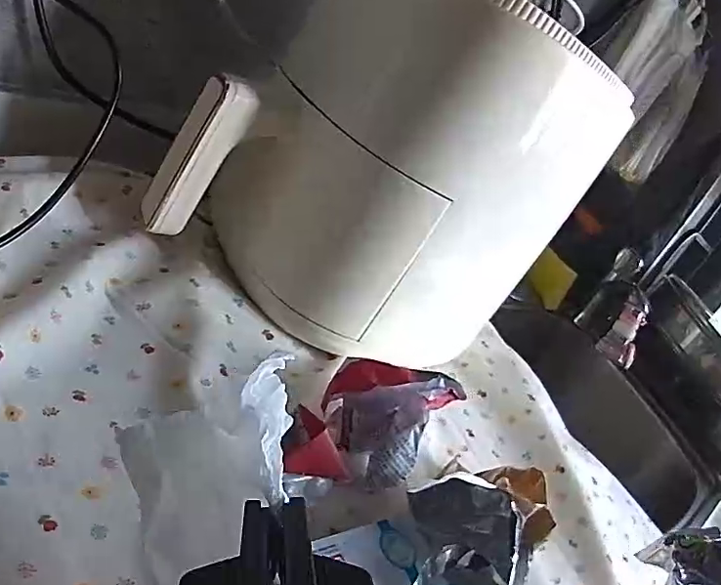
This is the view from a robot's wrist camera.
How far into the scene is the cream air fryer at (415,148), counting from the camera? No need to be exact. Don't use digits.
Three hundred twenty-two millimetres.

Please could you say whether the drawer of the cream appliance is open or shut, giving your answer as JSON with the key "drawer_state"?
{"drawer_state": "shut"}

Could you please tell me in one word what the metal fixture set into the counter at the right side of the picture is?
Sink

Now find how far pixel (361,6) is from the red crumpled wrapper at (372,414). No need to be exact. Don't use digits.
Two hundred thirty-three millimetres.

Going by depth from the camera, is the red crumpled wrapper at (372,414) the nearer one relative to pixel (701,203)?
Yes.

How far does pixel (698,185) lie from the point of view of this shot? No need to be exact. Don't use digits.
Seven hundred ninety-six millimetres.

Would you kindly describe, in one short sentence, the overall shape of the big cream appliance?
It is roughly cylindrical with a rounded bottom edge.

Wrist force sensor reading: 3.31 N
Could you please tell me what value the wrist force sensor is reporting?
It reads 3.31 N.

